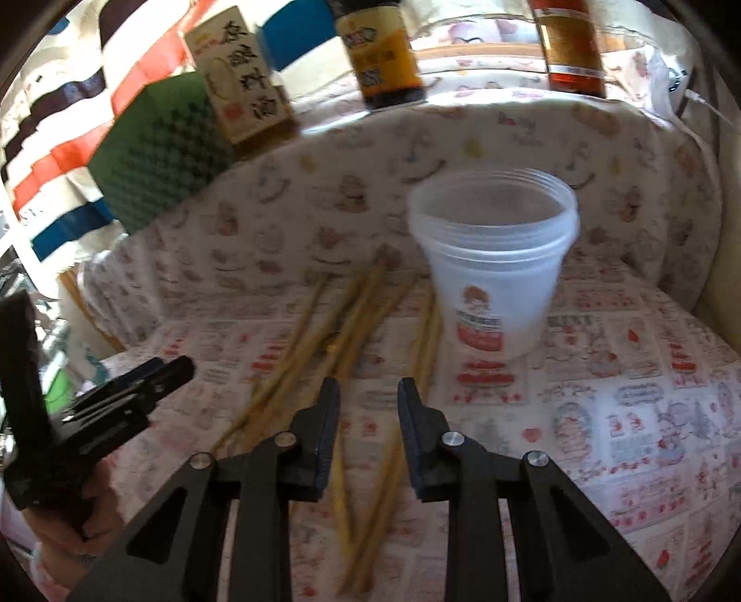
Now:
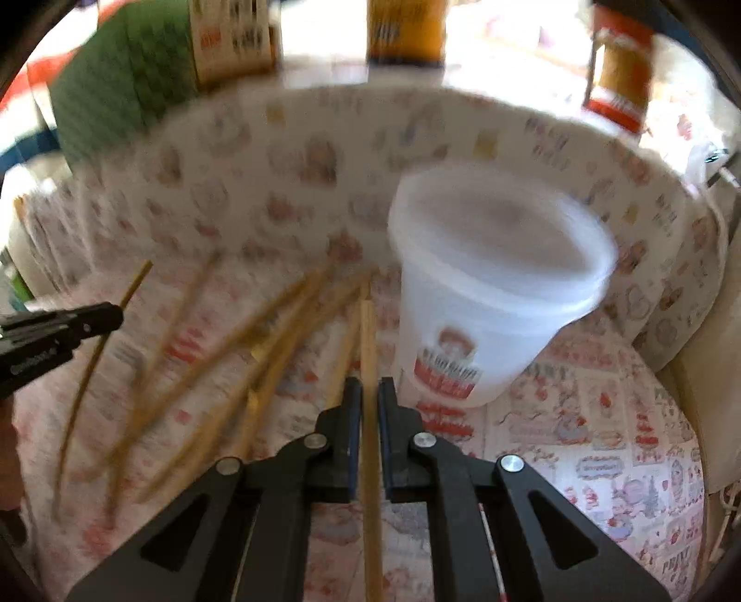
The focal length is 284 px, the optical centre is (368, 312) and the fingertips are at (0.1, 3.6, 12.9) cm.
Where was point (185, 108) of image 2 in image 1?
[229, 170]
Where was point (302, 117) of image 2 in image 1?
[327, 162]
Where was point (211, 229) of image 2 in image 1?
[273, 265]
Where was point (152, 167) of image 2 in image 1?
[211, 223]
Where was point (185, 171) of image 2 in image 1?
[241, 221]
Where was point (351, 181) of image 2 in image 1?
[380, 204]
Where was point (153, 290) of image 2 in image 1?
[230, 324]
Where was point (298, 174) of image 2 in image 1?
[336, 207]
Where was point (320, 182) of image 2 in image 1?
[356, 210]
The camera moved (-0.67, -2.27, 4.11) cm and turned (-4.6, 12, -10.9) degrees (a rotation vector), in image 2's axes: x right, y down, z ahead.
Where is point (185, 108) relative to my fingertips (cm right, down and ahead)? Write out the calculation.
In image 1: (229, 170)
Lens distortion: too large to triangulate
Depth ≈ 13.5 cm
Right of the camera ≈ -13.6 cm
Down from the camera ≈ -15.1 cm
Offset = (right, down, depth) - fingertips = (-13.6, -15.1, 13.5) - (0.1, 3.6, 12.9) = (-13.7, -18.7, 0.6) cm
Would closing now pinch that exact spot? no
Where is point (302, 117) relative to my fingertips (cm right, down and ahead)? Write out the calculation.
In image 1: (327, 162)
Lens distortion: too large to triangulate
Depth ≈ 13.8 cm
Right of the camera ≈ -4.0 cm
Down from the camera ≈ -11.7 cm
Offset = (right, down, depth) - fingertips = (-4.0, -11.7, 13.8) - (0.1, 3.6, 12.9) = (-4.1, -15.3, 0.9) cm
Would closing now pinch that exact spot? no
